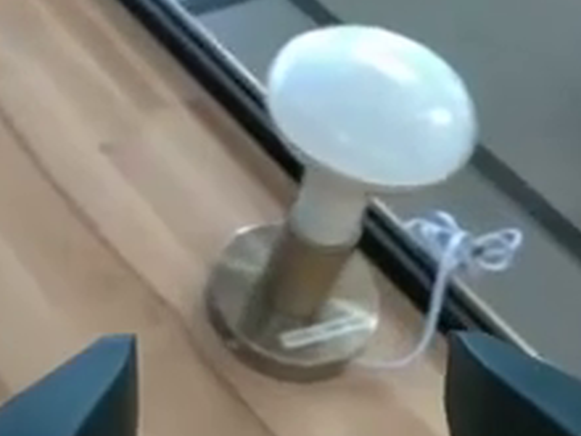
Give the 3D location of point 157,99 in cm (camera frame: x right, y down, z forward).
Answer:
(-9.2, -8.1, 58.8)

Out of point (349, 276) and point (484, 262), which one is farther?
point (484, 262)

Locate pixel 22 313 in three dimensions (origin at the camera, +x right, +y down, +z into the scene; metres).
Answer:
(-0.145, 0.051, 0.455)

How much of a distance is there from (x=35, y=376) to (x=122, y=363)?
0.364 metres

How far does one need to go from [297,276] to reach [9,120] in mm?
224

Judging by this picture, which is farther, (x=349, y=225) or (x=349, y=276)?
(x=349, y=276)

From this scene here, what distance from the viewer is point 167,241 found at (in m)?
0.511

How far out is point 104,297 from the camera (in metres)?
0.474

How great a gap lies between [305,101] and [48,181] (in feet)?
0.711

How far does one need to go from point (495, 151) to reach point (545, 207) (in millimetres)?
175

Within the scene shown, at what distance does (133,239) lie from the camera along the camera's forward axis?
0.506 meters

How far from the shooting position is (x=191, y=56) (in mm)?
609

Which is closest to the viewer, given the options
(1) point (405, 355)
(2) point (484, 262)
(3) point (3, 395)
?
(3) point (3, 395)

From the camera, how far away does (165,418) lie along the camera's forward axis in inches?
17.15

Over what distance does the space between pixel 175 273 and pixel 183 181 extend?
0.241 ft

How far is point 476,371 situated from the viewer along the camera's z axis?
0.325 ft

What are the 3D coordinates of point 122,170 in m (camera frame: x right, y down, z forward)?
(-0.106, -0.030, 0.538)

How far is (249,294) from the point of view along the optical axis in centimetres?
47.9

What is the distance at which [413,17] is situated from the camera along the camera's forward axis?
2263 millimetres

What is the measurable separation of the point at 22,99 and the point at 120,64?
0.077 metres

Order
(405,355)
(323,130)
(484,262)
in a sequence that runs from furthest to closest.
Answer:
(484,262)
(405,355)
(323,130)

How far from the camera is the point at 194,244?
1.687 feet
